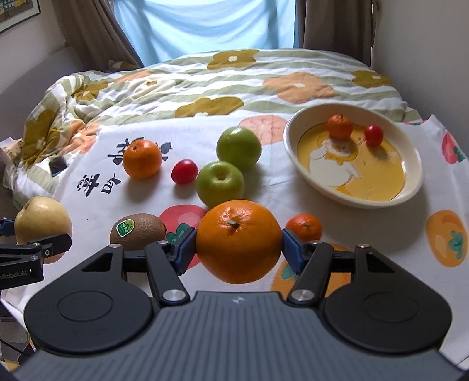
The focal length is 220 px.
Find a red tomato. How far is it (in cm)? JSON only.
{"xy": [184, 171], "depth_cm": 26.8}
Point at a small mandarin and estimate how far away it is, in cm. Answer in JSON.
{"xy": [303, 227], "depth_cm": 19.0}
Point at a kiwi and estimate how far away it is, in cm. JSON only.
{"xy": [138, 231], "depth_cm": 19.8}
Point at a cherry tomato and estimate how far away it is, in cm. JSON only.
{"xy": [373, 134], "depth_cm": 26.8}
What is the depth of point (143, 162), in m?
0.273
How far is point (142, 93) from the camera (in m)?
0.929
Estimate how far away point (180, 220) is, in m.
0.243
